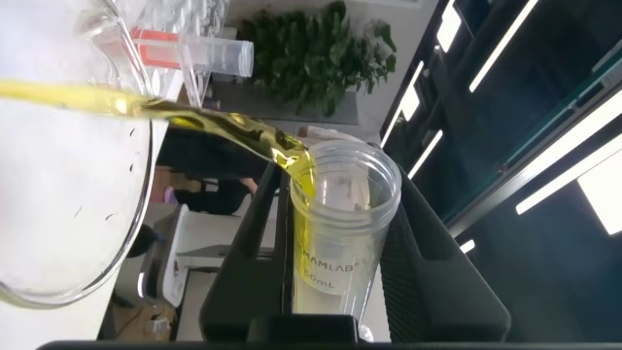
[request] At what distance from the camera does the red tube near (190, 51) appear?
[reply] Around 267 millimetres.
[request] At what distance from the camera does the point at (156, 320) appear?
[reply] Around 2267 millimetres.
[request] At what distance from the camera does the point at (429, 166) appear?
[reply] Around 5219 millimetres.
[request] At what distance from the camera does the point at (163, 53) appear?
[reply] Around 266 millimetres.
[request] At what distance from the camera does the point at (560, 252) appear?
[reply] Around 3176 millimetres.
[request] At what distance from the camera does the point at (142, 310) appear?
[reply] Around 2080 millimetres.
